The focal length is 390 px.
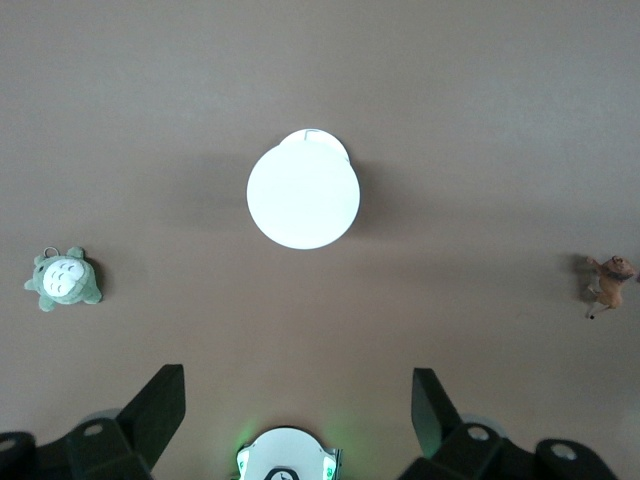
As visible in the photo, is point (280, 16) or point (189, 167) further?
point (189, 167)

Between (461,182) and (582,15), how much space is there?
282 mm

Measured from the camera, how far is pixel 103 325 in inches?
27.02

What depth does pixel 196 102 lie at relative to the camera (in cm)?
58.9

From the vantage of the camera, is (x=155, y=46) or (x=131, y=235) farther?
(x=131, y=235)

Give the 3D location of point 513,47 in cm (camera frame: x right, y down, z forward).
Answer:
(27.9, -28.8, 56.2)

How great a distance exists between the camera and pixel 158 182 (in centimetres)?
62.0

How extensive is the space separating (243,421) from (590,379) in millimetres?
644

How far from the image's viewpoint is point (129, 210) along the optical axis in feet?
2.074

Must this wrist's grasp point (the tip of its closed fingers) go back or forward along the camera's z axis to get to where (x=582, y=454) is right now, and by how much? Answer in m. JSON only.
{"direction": "back", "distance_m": 0.070}

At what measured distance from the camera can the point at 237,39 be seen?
1.855 feet

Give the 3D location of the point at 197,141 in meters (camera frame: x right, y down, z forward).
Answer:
(-0.196, -0.161, 0.603)

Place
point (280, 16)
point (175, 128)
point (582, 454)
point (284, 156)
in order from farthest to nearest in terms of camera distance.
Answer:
1. point (175, 128)
2. point (280, 16)
3. point (284, 156)
4. point (582, 454)

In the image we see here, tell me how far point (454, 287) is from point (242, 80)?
1.561 feet

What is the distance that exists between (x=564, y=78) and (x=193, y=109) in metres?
0.560

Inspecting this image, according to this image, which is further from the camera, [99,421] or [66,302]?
[66,302]

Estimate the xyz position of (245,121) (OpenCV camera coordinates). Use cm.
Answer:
(-11.9, -18.9, 59.5)

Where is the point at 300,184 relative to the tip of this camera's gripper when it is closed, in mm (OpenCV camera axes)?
(-12, -123, 228)

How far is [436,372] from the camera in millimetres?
698

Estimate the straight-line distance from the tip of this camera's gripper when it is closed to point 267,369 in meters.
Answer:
0.570

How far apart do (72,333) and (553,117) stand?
88.3 cm

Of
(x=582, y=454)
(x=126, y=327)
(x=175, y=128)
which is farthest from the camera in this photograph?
(x=126, y=327)

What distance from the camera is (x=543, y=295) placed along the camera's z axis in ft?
2.160

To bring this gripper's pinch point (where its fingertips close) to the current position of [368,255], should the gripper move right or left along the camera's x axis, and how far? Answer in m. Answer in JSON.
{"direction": "right", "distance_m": 0.086}

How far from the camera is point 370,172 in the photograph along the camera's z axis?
0.612 metres

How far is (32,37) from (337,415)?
79.0 cm

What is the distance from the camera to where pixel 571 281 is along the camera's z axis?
652 millimetres
